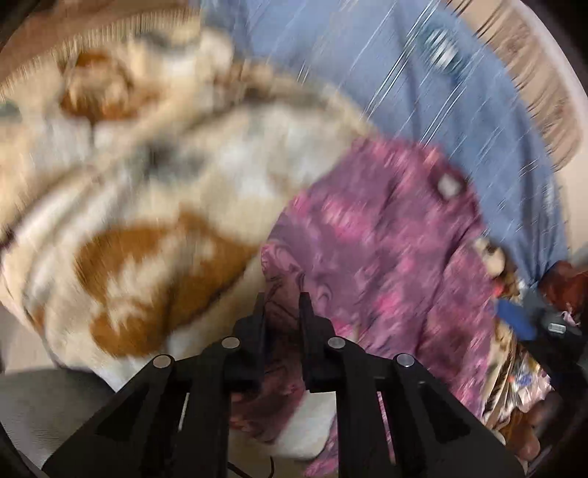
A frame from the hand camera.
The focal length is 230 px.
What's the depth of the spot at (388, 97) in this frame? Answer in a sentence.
The spot at (388, 97) sits about 34.8 centimeters away.
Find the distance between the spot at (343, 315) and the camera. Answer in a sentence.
The spot at (343, 315) sits about 16.3 centimeters away.
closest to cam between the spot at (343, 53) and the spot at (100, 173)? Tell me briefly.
The spot at (100, 173).
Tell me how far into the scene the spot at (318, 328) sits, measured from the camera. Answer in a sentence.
Its depth is about 9.2 centimeters.
